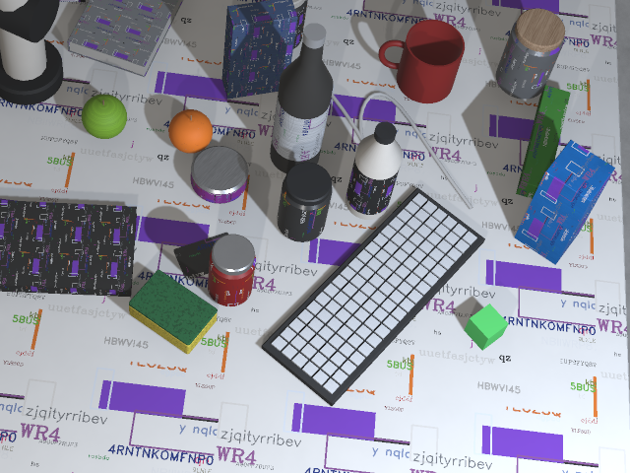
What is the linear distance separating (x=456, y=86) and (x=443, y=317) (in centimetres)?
41.5

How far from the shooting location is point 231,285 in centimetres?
184.5

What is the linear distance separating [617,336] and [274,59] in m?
0.655

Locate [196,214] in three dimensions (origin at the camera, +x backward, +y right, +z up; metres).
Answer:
(-1.977, -0.175, 0.033)

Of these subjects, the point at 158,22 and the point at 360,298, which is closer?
the point at 360,298

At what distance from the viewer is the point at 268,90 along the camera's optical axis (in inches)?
82.29

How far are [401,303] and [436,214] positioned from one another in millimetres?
160

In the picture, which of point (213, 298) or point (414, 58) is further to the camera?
point (414, 58)

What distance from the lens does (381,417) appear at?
1.850m

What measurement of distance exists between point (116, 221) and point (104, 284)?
10.3 centimetres

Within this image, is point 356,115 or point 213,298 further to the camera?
point 356,115

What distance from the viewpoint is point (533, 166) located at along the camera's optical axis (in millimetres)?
2038

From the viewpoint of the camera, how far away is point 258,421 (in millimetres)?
1828

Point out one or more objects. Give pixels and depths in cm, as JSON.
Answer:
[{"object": "box", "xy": [563, 201], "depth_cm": 187.5}, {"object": "block", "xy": [485, 326], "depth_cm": 189.1}]

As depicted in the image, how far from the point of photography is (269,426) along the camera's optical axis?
1.826 meters

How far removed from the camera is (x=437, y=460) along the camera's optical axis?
1827mm

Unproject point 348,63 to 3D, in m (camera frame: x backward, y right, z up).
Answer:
(-2.143, 0.054, 0.277)

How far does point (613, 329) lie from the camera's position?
195.5 cm
